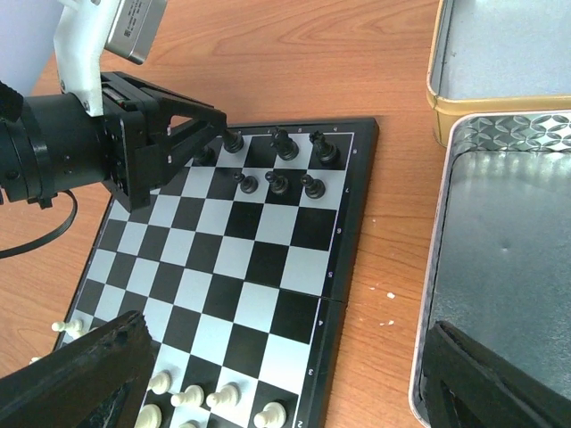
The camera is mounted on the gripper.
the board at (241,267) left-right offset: 0.038 m to the left
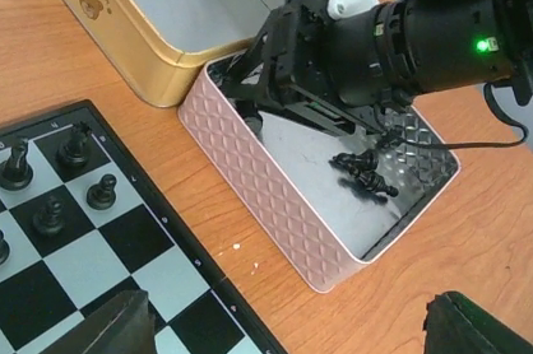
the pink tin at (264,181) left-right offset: 0.017 m to the left
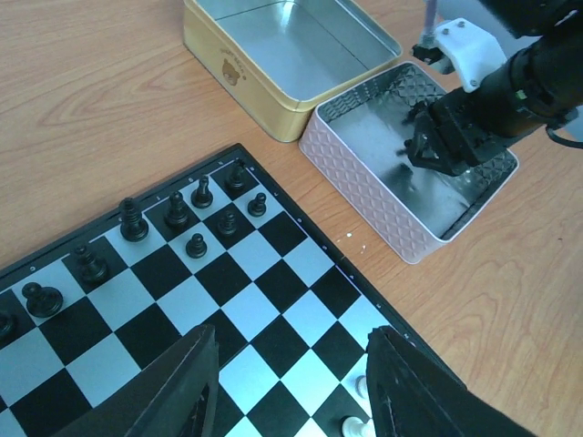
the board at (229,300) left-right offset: 0.046 m to the left
